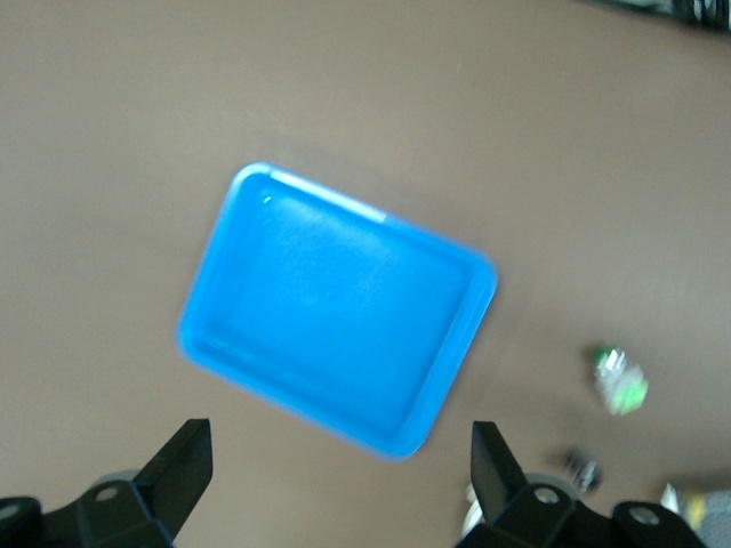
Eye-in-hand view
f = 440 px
the blue tray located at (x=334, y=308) observed depth (centimeters): 55
the blue tray lateral offset from the fingertips (centimeters; use signs: + is right): -3
